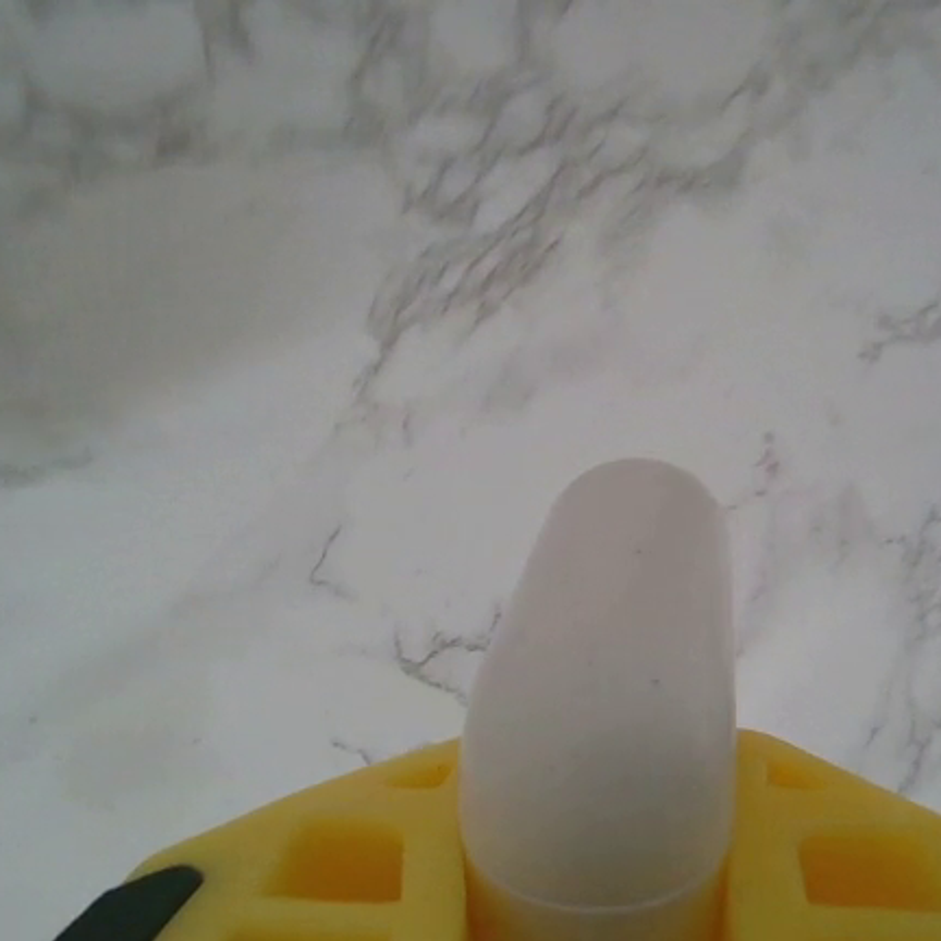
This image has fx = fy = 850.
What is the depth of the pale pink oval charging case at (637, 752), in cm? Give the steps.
Physical size ≈ 2.2 cm
Edges: (460, 752), (735, 752)
Apparent size = 735 - 460 = 275 px
Depth = focal length * physical size / apparent size = 850 * 2.2 / 275 = 6.8 cm
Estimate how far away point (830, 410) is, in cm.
30.4
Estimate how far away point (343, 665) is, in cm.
19.2
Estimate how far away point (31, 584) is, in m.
0.159
